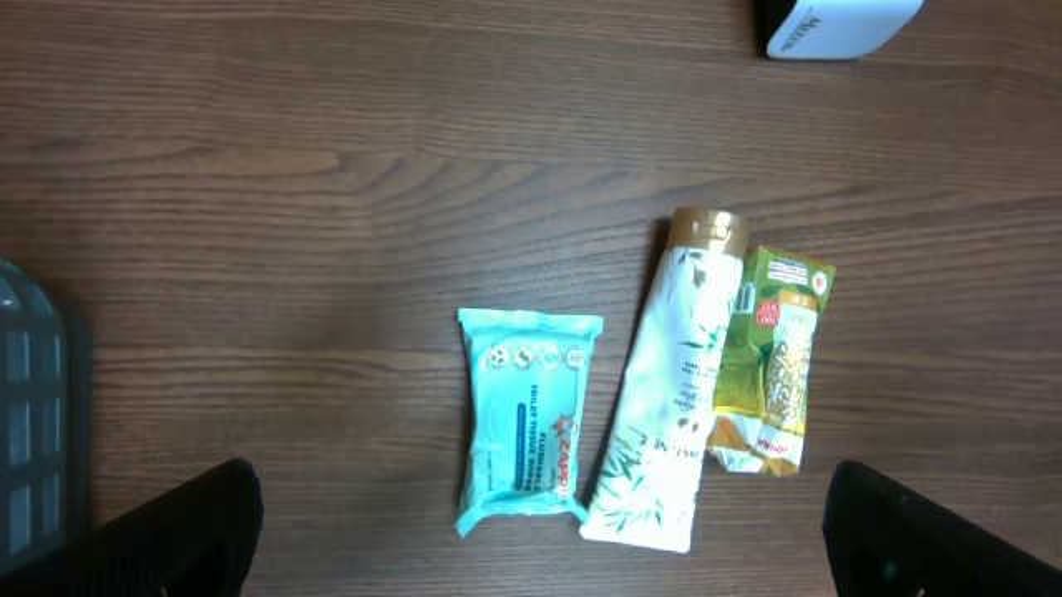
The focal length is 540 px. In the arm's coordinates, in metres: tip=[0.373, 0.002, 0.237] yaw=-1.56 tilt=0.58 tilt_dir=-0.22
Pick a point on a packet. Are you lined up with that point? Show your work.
Packet: at (528, 349)
Spot straight below the gripper: (473, 397)
Error right in the picture ≈ 0.032 m
Error up in the picture ≈ 0.028 m
Picture right, in the arm's axes = (cos(yaw), sin(yaw)) = (cos(-1.56), sin(-1.56)) = (0.011, -1.000)
Picture up, in the arm's axes = (-sin(yaw), cos(yaw)) = (1.000, 0.011)
Move = error right × picture right + error up × picture up = 0.032 × (0.011, -1.000) + 0.028 × (1.000, 0.011) = (0.028, -0.032) m
New position = tip + move = (0.373, 0.002) + (0.028, -0.032) = (0.401, -0.030) m
Length of the move = √(0.028² + (-0.032)²) = 0.043 m
Lined up (within 0.02 m)? 0.043 ≥ 0.02, so no
